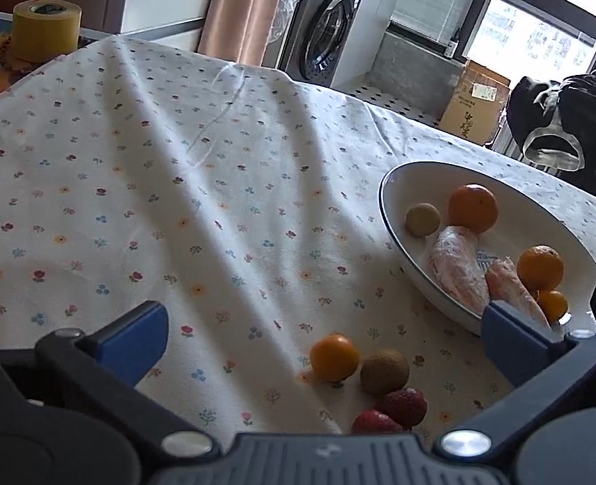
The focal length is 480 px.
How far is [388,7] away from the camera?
95.19 inches

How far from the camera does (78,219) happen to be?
27.6 cm

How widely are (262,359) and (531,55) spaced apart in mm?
2861

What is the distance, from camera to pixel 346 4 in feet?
6.104

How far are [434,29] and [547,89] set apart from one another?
1661mm

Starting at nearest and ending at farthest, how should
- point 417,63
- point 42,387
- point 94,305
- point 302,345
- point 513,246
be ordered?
1. point 42,387
2. point 94,305
3. point 302,345
4. point 513,246
5. point 417,63

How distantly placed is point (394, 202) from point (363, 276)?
71 mm

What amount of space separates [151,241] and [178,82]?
247 millimetres

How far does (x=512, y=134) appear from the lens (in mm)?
1215

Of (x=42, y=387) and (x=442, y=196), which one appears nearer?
(x=42, y=387)

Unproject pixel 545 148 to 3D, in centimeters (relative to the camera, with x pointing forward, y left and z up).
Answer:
(116.9, -68.3, 24.6)

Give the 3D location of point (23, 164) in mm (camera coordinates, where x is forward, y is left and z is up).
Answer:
(295, 196, 50)

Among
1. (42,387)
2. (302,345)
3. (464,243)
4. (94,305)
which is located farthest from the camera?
(464,243)

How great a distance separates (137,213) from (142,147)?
71mm

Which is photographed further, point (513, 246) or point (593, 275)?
point (513, 246)

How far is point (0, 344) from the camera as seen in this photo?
0.198m

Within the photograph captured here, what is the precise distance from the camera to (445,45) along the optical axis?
258.8cm

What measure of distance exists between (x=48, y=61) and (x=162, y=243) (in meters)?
0.290

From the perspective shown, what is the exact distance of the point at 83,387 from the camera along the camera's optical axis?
0.076 meters

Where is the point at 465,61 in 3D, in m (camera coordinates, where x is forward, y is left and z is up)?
(2.577, -0.998, 1.068)

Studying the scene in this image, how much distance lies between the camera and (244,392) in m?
0.230

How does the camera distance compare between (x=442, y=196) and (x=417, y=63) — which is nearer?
(x=442, y=196)

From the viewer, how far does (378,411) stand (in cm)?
22.1
